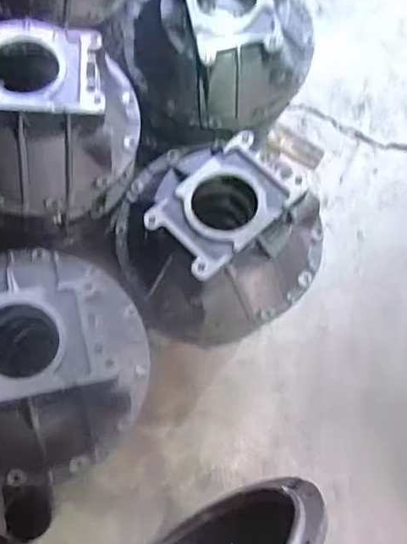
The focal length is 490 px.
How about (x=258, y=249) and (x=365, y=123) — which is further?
(x=365, y=123)

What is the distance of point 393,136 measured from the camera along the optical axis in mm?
1566

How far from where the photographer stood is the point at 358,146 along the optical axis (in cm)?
148.8

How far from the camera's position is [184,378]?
1172 millimetres

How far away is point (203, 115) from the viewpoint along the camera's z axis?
3.546 ft

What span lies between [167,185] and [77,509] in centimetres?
72.5

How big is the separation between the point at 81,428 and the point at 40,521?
0.487 meters

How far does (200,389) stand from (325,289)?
1.403ft

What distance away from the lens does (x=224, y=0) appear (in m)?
1.177

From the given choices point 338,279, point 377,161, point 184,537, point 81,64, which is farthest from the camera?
point 377,161

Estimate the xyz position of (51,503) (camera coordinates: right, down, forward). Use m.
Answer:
(-0.342, 0.523, 1.011)

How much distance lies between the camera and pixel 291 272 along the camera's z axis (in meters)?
0.937

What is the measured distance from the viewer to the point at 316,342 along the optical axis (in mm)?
1309

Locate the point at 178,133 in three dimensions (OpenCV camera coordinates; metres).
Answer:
(-0.061, -0.279, 1.123)

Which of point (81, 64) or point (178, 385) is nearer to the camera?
point (81, 64)

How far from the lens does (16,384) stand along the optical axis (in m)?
0.654

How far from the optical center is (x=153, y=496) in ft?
3.503

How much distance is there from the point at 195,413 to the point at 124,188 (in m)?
0.549

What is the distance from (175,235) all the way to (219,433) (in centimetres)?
55.2

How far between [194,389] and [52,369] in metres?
0.565

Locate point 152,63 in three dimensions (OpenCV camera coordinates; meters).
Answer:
(-0.107, -0.391, 1.052)

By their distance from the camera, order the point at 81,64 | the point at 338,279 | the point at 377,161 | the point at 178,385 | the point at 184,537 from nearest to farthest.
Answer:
the point at 184,537
the point at 81,64
the point at 178,385
the point at 338,279
the point at 377,161
